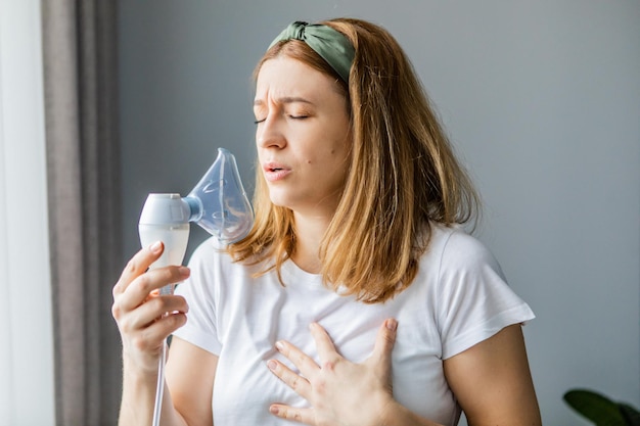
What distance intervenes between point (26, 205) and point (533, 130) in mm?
1459

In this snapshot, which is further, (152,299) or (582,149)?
(582,149)

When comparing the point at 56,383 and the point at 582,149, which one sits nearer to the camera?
the point at 56,383

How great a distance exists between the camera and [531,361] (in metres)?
2.32

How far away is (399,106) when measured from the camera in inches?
50.8

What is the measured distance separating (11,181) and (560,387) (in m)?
1.69

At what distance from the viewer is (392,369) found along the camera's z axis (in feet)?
3.87

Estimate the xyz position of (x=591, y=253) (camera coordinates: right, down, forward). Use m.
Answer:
(0.83, 0.13, 2.29)

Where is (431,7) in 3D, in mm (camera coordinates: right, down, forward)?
(344, -631, 2291)

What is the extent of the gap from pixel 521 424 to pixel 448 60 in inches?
55.1

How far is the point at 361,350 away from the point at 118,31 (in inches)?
55.9

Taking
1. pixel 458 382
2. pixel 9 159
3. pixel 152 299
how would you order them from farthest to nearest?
pixel 9 159 > pixel 458 382 > pixel 152 299

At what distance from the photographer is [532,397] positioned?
1.17 meters

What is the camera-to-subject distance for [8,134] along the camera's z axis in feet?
5.62

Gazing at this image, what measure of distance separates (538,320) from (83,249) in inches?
54.0

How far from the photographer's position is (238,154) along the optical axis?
229cm

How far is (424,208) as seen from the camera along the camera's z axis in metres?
1.32

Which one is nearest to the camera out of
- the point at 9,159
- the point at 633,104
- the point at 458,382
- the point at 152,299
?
the point at 152,299

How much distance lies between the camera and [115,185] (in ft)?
7.10

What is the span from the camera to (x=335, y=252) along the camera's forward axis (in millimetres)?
1239

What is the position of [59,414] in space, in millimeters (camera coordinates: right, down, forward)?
(-652, 505, 1870)

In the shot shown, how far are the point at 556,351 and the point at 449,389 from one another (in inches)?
48.5

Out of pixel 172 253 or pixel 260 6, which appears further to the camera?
pixel 260 6
